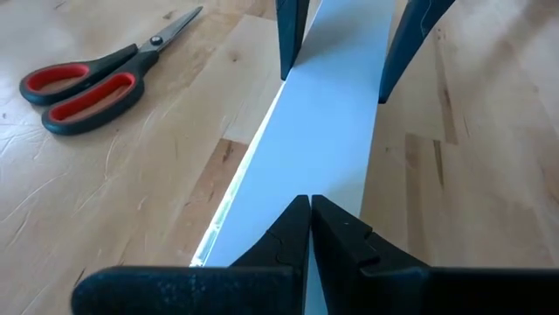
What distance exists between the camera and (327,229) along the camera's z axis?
3.11 inches

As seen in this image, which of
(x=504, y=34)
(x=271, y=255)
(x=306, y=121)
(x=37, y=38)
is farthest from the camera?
(x=504, y=34)

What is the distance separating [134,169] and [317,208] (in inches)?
5.32

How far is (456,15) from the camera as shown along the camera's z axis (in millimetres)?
365

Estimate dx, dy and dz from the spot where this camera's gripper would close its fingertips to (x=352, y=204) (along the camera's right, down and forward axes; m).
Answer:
(0.018, -0.002, 0.002)

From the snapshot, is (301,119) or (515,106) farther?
(515,106)

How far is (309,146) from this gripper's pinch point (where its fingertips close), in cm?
2.9

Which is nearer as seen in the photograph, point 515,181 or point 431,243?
point 431,243

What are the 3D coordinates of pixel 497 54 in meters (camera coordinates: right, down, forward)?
(0.243, -0.118, 0.314)

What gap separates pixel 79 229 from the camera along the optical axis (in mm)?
151

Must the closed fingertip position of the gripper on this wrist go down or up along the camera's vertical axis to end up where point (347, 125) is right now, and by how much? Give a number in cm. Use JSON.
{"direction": "up", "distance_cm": 3.5}

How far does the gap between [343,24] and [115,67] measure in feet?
0.585

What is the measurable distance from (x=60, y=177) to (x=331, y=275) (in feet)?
0.569

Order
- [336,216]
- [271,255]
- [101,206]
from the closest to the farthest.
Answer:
[271,255], [336,216], [101,206]

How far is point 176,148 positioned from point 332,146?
113 millimetres

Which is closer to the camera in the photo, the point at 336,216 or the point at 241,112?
the point at 336,216

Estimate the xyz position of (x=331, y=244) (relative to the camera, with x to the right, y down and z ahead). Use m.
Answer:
(0.013, 0.023, 0.076)

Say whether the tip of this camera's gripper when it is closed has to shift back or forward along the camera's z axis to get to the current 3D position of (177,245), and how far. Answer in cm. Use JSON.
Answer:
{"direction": "forward", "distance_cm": 4.2}

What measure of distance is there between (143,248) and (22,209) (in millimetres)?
72

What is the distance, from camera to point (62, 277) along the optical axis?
136mm

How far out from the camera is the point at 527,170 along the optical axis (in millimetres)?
212

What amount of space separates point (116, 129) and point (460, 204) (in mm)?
239

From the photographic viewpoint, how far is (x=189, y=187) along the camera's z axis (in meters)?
0.173

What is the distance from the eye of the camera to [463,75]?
0.921 ft

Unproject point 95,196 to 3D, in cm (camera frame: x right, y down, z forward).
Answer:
(-10.8, 2.1, 16.3)

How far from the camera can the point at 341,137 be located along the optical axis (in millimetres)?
128

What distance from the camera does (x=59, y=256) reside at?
5.57 inches
